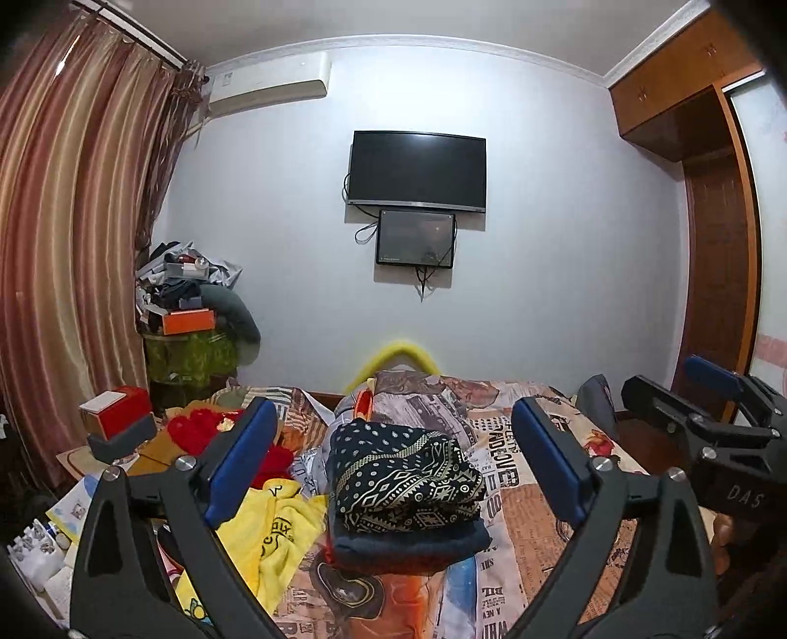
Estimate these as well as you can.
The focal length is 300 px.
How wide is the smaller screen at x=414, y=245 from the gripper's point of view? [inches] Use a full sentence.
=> The breadth of the smaller screen at x=414, y=245 is about 15.8 inches.
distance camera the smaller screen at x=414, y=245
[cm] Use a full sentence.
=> The distance between the lens and the smaller screen at x=414, y=245 is 150.0 centimeters.
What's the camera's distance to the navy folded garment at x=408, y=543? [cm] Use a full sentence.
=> The navy folded garment at x=408, y=543 is at a depth of 32.8 centimeters.
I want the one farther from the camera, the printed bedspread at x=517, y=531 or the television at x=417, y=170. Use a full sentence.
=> Of the printed bedspread at x=517, y=531 and the television at x=417, y=170, the more remote from the camera is the television.
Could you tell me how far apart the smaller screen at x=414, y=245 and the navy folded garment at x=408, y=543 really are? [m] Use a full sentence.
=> The Euclidean distance from the smaller screen at x=414, y=245 to the navy folded garment at x=408, y=543 measures 1.354 meters.
